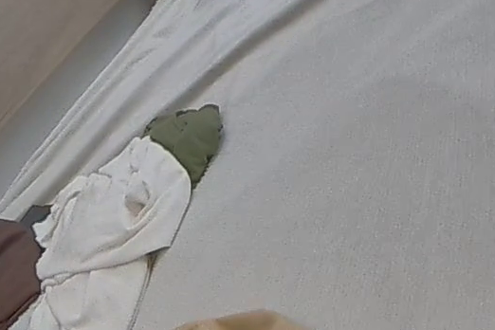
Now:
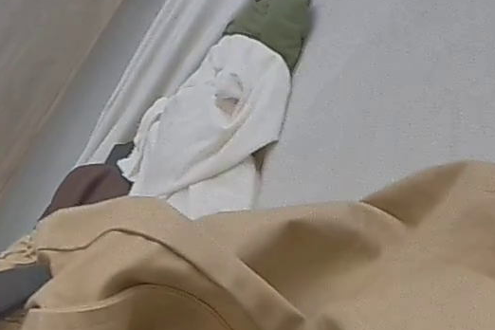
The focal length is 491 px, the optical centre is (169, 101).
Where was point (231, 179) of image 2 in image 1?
[126, 272]
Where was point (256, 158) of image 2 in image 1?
[149, 258]
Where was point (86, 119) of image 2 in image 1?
[9, 165]
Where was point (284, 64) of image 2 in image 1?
[188, 179]
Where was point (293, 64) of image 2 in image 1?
[196, 181]
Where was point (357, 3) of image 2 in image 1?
[257, 141]
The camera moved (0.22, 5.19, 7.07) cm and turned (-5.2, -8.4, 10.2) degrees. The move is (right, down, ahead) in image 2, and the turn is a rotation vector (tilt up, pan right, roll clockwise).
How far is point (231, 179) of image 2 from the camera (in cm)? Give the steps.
Match in image 1: (126, 272)
Lens distortion: too large to triangulate
Depth by eye ~ 34.5 cm
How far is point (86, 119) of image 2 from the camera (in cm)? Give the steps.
Match in image 1: (9, 165)
Lens distortion: too large to triangulate
Depth by eye ~ 107.4 cm
